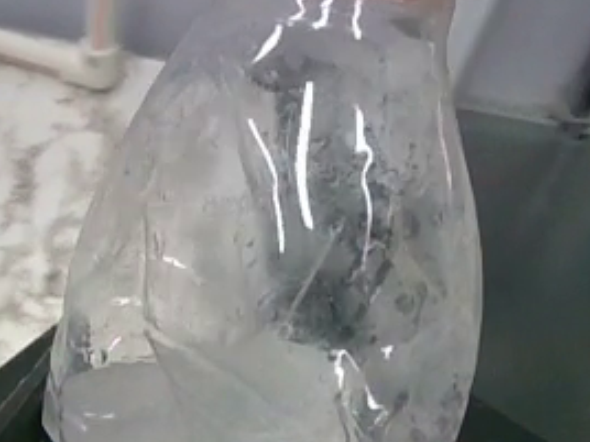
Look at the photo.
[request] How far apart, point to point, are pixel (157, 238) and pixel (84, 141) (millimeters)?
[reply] 685
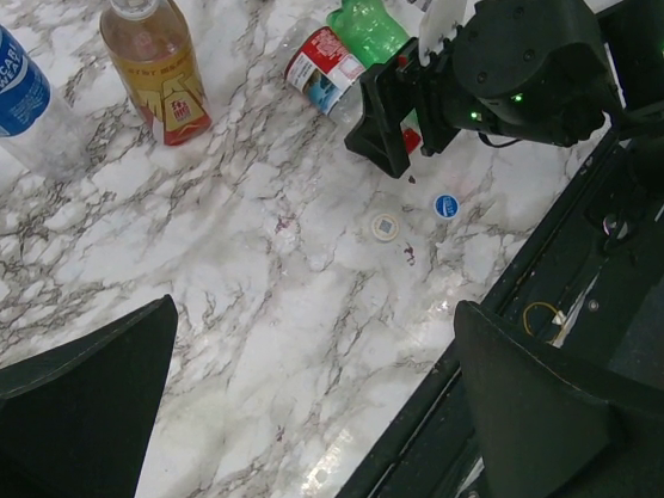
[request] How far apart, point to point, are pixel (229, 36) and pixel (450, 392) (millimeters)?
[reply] 447
